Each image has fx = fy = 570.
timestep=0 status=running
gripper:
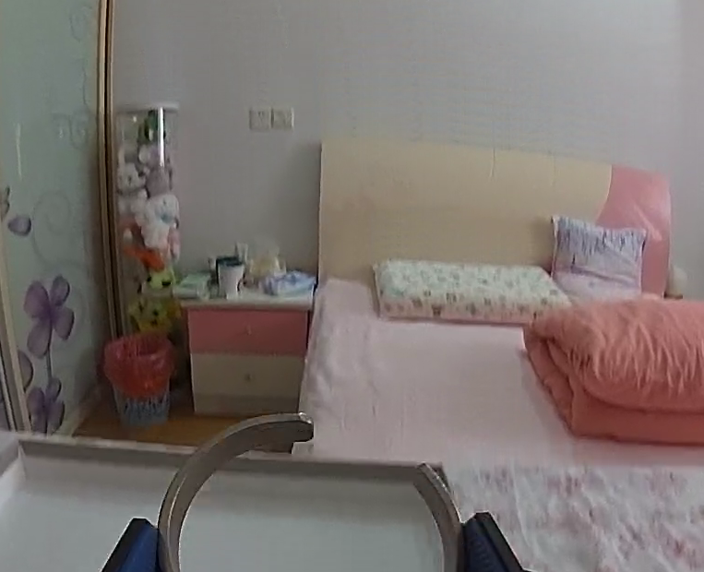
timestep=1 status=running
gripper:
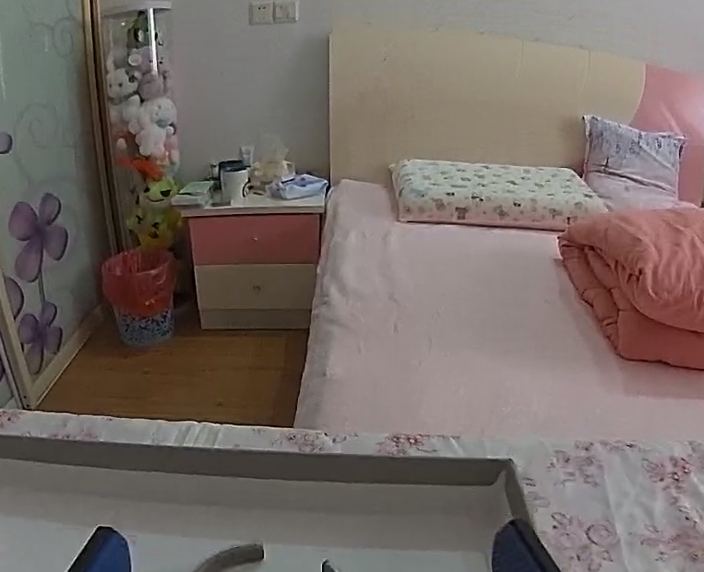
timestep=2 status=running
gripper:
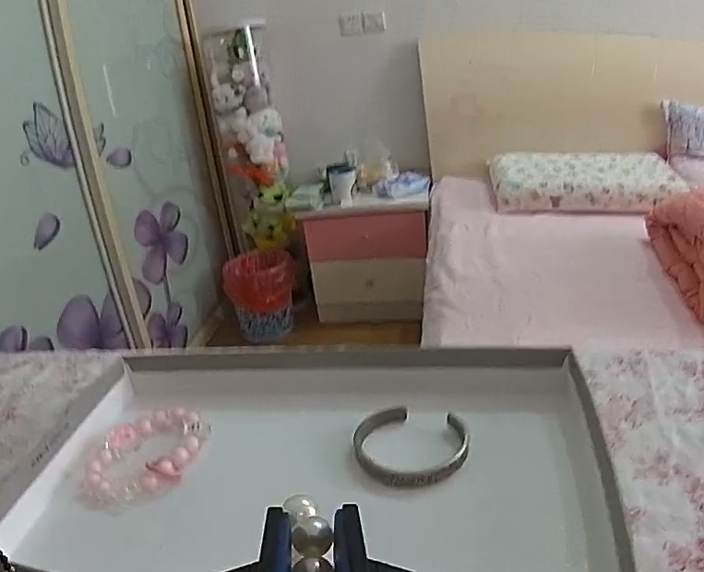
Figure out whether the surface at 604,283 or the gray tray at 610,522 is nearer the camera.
Going with the gray tray at 610,522.

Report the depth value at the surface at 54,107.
1.37 meters or so.

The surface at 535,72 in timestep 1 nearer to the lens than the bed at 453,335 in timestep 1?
no

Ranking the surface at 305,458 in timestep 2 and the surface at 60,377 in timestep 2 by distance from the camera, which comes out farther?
The surface at 60,377 in timestep 2 is further away.

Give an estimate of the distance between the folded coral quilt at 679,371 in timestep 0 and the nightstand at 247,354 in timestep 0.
1.44 meters

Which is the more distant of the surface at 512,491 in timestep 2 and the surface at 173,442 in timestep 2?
The surface at 173,442 in timestep 2.

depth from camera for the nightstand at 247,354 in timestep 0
Looks like 2.01 meters.

